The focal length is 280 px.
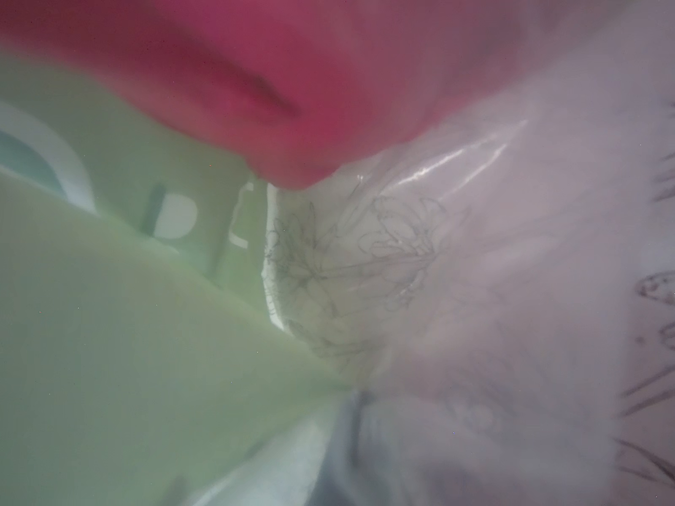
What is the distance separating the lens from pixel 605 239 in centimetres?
6.6

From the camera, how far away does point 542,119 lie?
0.075 m

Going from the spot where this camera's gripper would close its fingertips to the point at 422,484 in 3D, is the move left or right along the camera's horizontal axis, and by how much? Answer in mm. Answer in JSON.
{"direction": "right", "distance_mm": 20}

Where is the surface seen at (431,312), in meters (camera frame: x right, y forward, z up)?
(0.031, 0.091, -0.018)

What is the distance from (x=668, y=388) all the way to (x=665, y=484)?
0.020 meters

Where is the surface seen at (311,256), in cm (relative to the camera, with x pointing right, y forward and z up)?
(-1.1, 12.3, -0.1)

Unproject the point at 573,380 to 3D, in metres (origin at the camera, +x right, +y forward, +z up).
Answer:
(0.061, 0.069, -0.031)

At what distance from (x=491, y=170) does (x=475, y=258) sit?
25 millimetres

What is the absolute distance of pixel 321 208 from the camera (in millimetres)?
121

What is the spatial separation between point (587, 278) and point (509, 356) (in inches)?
1.08

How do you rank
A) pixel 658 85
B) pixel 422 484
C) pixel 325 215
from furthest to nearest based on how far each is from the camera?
pixel 325 215
pixel 422 484
pixel 658 85

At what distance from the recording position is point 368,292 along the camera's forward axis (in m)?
0.106

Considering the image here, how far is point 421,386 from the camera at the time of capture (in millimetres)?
92

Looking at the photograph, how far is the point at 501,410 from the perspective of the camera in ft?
0.256

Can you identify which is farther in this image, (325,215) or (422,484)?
(325,215)

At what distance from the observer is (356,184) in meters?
0.111

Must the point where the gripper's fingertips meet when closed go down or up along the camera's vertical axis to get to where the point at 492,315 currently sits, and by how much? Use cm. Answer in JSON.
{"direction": "up", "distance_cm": 3.2}

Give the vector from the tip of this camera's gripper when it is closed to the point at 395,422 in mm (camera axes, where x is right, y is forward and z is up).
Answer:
(13, 1, -5)

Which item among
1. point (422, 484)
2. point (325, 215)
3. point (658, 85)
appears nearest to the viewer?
point (658, 85)

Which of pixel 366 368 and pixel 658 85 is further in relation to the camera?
pixel 366 368

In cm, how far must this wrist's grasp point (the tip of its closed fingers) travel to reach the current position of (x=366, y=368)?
1.4

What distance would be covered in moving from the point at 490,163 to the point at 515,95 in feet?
0.063

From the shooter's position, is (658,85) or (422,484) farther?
(422,484)

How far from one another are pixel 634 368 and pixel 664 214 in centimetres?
3.4

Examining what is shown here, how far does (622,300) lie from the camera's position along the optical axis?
64 millimetres

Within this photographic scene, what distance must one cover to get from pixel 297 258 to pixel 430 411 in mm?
76

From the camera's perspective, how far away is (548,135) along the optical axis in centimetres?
7.4
